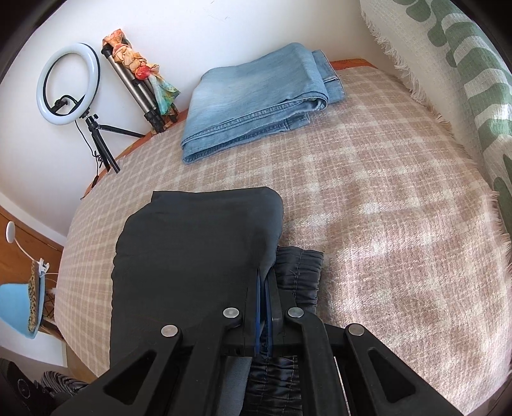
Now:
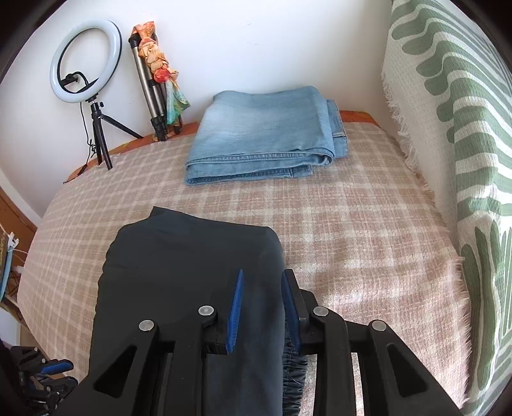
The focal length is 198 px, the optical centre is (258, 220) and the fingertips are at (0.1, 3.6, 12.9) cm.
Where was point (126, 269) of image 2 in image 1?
[132, 257]
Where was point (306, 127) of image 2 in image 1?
[294, 78]
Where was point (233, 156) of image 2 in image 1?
[223, 123]
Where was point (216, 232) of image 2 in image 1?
[214, 203]
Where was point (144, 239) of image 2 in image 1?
[146, 224]
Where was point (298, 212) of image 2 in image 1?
[299, 163]
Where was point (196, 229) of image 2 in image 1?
[195, 204]
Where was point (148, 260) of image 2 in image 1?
[149, 242]
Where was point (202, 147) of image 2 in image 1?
[194, 124]
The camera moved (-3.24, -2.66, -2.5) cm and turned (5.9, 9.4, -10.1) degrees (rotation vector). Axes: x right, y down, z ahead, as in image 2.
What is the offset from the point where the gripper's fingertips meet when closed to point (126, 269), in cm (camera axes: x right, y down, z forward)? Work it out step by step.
In image 1: (132, 257)
Lens distortion: large, but it has little effect on this depth
Corrected for the turn = (132, 257) rotated by (-5.9, -9.4, 10.1) degrees = (70, 255)
Shift in x = 70 - 126 = -56 px
Pixels from centre = 70 - 258 = -188 px
Depth = (focal length × move right - pixels from centre × move ahead) / shift = (198 × (-3.24) - (-188) × (-2.5)) / (-56) = (-641.52 - 470) / (-56) = -1111.52 / (-56) = 19.8 cm
Right of the camera ≈ -16.1 cm
Down from the camera ≈ 6.0 cm
From the fingertips = (right, down, depth) - fingertips = (-16.1, 6.0, 19.8) - (0.1, 3.6, 12.9) = (-16.2, 2.4, 6.9) cm
Between the fingers? no
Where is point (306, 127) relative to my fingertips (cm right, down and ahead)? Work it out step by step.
In image 1: (294, 78)
Lens distortion: too large to triangulate
Depth ≈ 28.7 cm
Right of the camera ≈ 7.8 cm
Down from the camera ≈ -15.0 cm
From the fingertips = (right, down, depth) - fingertips = (7.8, -15.0, 28.7) - (0.1, 3.6, 12.9) = (7.7, -18.6, 15.8) cm
Between the fingers? no
